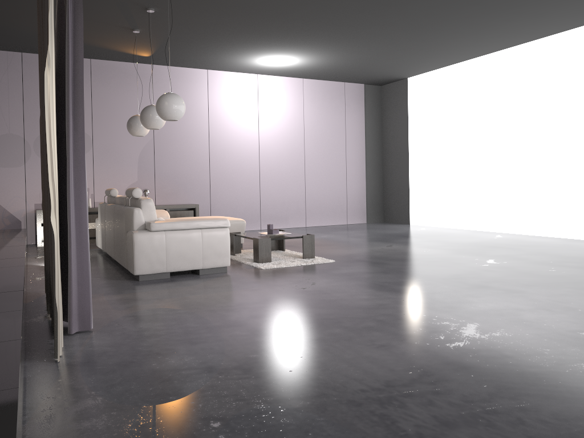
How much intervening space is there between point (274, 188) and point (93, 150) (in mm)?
3379

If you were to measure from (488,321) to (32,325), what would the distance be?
9.27ft

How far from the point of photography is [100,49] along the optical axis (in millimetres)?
7800

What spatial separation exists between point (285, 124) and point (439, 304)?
6.91 meters

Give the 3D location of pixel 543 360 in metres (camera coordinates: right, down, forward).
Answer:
(1.19, 0.78, 2.39)

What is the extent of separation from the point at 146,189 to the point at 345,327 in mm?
6213

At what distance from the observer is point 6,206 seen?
306 inches

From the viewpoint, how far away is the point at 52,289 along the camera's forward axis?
2823 millimetres

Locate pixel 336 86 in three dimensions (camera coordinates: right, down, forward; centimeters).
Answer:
(93, -223, 1054)

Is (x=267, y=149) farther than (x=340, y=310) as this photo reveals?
Yes

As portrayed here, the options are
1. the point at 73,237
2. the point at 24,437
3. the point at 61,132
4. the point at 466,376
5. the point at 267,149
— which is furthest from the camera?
the point at 267,149

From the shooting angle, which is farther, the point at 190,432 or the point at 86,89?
the point at 86,89

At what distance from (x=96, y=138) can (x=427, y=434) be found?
7.82 m

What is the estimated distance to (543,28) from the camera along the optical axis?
7160mm

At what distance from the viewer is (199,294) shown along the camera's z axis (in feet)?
13.1

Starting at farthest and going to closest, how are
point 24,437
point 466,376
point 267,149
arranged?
point 267,149, point 466,376, point 24,437

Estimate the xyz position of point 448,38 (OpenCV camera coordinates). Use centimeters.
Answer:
(234, -233, 755)

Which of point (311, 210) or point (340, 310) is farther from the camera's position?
point (311, 210)

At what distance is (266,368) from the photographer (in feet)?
7.69

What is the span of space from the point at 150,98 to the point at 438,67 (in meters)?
5.28

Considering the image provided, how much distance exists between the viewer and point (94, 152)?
8360mm

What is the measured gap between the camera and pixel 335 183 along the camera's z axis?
10538 mm

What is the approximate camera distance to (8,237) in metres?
5.96
